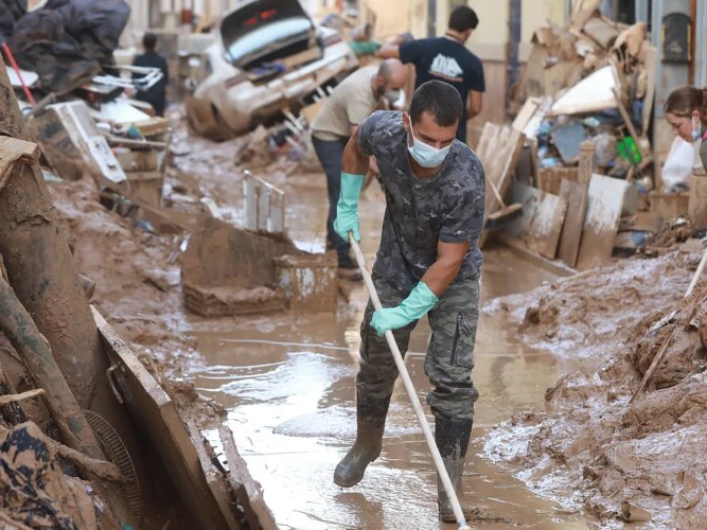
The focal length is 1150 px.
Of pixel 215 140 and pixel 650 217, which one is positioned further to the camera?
pixel 215 140

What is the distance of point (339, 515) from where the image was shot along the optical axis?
5.07m

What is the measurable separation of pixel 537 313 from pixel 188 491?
421 centimetres

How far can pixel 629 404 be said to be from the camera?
19.1 ft

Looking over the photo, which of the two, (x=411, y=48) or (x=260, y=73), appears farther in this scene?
(x=260, y=73)

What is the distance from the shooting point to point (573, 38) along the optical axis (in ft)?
43.8

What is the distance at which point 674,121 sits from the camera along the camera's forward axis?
6573 millimetres

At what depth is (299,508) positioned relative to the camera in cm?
515

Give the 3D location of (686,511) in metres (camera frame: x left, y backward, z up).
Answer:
(-1.37, -4.71, -1.01)

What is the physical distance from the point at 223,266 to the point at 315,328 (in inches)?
37.2

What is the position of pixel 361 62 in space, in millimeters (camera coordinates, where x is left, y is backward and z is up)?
(-142, -19281, 3404)

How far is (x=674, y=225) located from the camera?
8917mm

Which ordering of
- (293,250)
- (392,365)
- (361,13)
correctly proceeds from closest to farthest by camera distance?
(392,365)
(293,250)
(361,13)

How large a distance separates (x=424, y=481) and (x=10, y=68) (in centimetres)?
866

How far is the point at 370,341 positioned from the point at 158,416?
114 cm

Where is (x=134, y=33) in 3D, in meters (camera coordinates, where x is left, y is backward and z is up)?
(6.15, -32.32, 6.50)

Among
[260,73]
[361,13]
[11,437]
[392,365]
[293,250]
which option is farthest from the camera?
[361,13]

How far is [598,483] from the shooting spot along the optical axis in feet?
16.8

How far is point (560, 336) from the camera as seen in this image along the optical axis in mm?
7957

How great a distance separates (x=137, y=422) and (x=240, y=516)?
1144 millimetres

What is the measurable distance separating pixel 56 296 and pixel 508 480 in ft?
7.44

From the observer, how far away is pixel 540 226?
1097 centimetres
